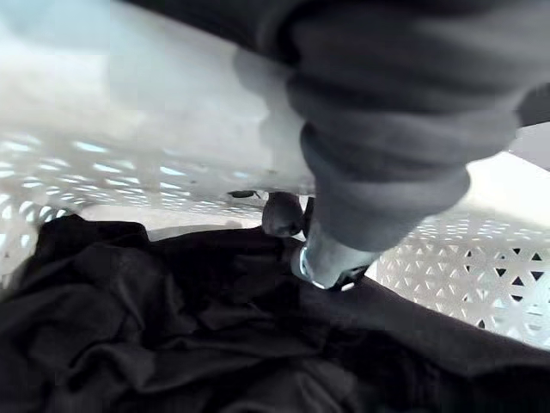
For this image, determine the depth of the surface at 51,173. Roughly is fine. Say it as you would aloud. Ten centimetres
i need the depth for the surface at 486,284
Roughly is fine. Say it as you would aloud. Nineteen centimetres
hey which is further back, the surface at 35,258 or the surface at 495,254 The surface at 495,254
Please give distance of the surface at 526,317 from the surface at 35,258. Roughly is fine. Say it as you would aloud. Twenty-nine centimetres
